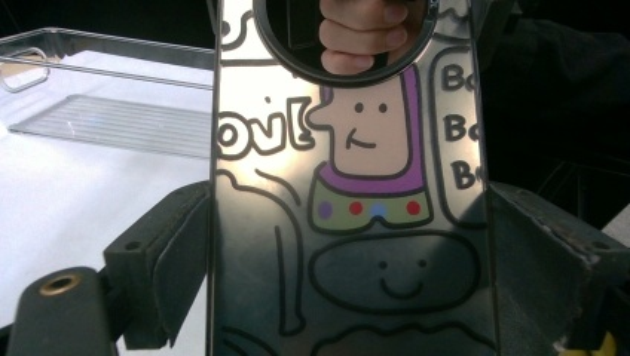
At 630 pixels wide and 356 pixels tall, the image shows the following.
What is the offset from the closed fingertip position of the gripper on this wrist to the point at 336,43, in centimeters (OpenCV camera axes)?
(0.3, -9.0, 8.4)

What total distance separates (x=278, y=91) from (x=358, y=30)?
12.9 centimetres

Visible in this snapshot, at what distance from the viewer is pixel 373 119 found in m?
0.082

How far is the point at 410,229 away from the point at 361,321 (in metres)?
0.025

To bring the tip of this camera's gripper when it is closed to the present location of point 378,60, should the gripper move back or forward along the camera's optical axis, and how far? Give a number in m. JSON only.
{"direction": "forward", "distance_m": 0.089}

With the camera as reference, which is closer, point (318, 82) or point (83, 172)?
point (318, 82)

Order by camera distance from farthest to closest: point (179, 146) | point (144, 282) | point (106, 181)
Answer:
point (179, 146), point (106, 181), point (144, 282)

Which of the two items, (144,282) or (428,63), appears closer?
(144,282)

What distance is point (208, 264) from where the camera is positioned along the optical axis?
3.16 inches

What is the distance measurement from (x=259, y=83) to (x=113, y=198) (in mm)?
220

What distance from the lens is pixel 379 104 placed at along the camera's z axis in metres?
0.083

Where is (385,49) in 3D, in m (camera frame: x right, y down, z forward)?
(0.043, -0.079, 0.198)

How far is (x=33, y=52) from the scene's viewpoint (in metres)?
0.310

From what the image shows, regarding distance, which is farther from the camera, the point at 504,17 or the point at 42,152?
the point at 42,152

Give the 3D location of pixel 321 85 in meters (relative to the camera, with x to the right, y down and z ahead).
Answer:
(0.002, -0.024, 0.083)

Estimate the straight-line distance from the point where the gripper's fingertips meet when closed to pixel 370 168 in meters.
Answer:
0.035

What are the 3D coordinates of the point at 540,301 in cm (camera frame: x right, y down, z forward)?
(4.6, 2.5, 6.6)

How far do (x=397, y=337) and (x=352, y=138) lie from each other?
4.9 centimetres

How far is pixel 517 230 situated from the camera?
71 millimetres

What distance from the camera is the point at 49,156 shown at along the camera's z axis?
0.908 ft

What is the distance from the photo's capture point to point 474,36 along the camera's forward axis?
86 mm

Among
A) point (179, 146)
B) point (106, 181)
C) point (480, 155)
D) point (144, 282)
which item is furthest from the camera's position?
point (179, 146)

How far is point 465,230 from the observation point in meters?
0.079

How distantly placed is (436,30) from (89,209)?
0.255 metres

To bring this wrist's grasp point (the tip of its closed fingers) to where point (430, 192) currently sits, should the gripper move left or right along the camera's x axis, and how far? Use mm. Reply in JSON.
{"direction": "right", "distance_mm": 19}

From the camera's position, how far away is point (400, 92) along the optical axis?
0.083 meters

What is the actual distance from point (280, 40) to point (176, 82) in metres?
0.218
